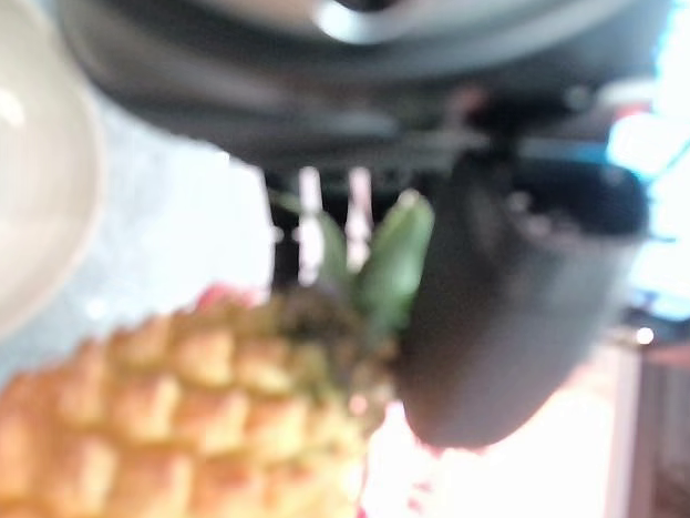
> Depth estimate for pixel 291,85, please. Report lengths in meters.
0.047 meters or so.
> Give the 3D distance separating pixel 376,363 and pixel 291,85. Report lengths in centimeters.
They're about 7.9 centimeters apart.
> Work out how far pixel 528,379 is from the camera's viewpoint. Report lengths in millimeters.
Somewhere near 65 millimeters.
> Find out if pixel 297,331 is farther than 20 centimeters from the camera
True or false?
false
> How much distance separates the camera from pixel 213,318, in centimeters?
It's about 10.6 centimeters away.
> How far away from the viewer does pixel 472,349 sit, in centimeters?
Its depth is about 6.3 centimeters.
